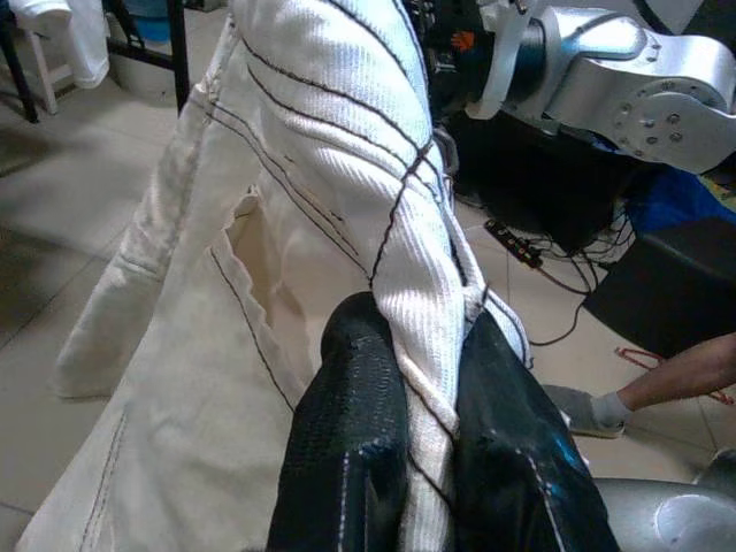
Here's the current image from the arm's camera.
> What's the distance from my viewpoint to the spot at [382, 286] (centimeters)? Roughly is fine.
7cm
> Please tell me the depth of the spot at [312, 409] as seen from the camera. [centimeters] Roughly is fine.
6cm
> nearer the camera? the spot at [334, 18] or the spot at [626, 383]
the spot at [334, 18]
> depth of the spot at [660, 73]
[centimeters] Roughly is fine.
23cm
